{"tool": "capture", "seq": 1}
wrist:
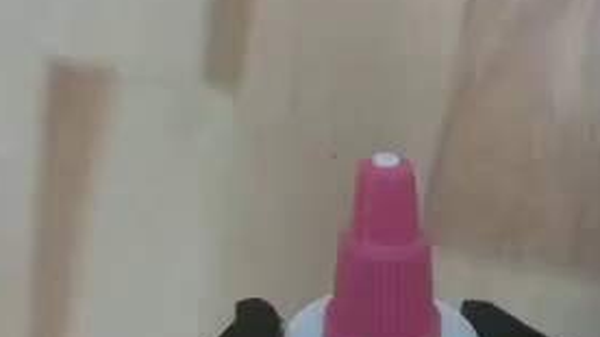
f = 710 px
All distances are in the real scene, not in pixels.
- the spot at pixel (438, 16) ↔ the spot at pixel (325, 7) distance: 2.3 centimetres
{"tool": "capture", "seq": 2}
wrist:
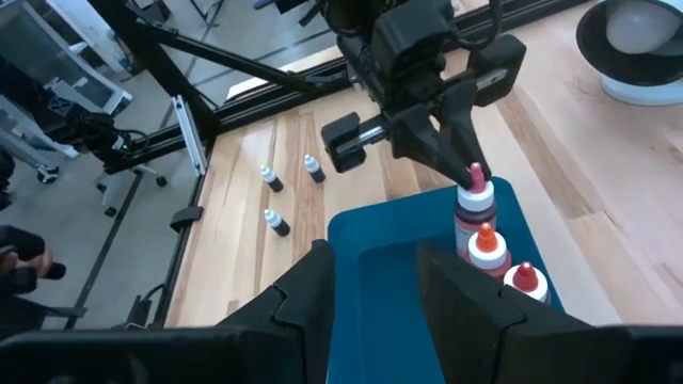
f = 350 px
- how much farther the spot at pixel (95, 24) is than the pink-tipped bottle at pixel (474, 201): 301.8 centimetres
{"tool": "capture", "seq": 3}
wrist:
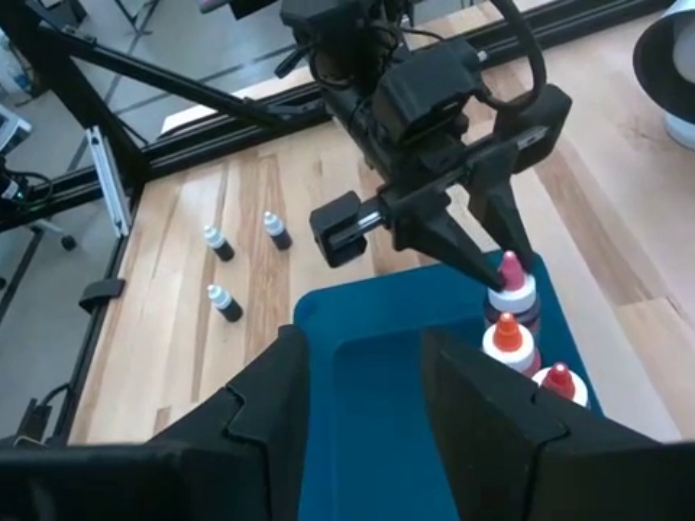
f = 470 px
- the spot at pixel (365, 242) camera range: 33.2 centimetres
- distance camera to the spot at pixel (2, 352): 182.6 centimetres
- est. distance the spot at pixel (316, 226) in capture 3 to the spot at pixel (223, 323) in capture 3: 22.8 centimetres
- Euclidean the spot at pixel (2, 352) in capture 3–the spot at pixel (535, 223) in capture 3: 214.7 centimetres
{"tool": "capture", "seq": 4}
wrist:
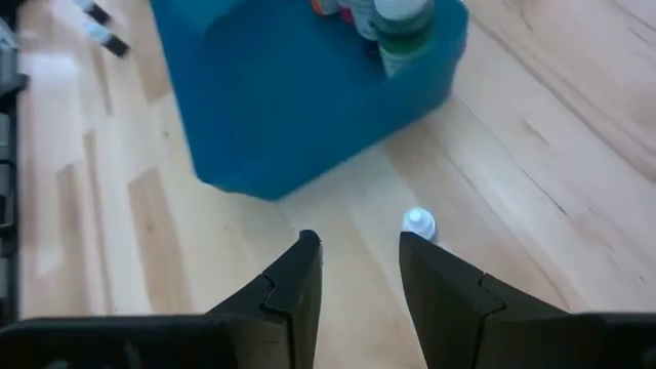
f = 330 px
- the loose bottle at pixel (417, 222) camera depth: 18.3 centimetres
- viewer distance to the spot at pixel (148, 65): 37.9 centimetres
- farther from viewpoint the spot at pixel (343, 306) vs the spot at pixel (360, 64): The spot at pixel (360, 64)
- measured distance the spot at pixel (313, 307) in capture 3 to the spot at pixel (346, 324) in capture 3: 3.8 centimetres
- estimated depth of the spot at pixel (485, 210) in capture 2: 27.1 centimetres
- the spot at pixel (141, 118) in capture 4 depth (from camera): 34.9 centimetres
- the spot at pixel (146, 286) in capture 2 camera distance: 171.8 centimetres
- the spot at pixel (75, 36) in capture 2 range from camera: 342.6 centimetres
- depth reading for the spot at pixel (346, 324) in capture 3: 40.0 centimetres
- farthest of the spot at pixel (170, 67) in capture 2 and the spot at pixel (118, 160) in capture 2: The spot at pixel (118, 160) in capture 2
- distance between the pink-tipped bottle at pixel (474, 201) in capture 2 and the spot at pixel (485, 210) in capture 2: 1.2 centimetres
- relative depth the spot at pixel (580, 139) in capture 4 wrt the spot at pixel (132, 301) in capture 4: -7.2 centimetres
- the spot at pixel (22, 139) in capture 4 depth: 41.2 centimetres
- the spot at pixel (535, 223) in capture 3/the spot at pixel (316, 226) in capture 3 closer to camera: The spot at pixel (316, 226) in capture 3
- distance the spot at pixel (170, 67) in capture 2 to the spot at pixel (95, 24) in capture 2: 368.2 centimetres
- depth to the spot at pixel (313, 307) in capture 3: 37.9 centimetres
